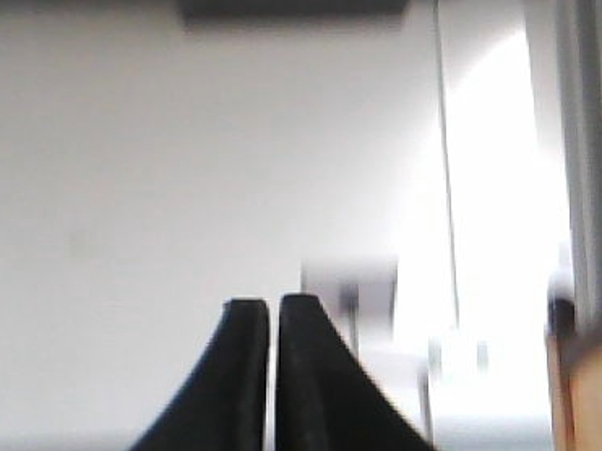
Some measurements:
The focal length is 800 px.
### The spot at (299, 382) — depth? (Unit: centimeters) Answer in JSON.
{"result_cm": 9.4}

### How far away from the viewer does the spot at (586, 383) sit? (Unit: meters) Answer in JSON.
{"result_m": 1.476}

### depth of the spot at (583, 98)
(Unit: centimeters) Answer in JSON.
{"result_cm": 167.8}

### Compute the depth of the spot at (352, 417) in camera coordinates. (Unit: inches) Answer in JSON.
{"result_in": 3.4}

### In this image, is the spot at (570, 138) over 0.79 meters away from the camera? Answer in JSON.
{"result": true}

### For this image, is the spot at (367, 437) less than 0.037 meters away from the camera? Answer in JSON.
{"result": false}

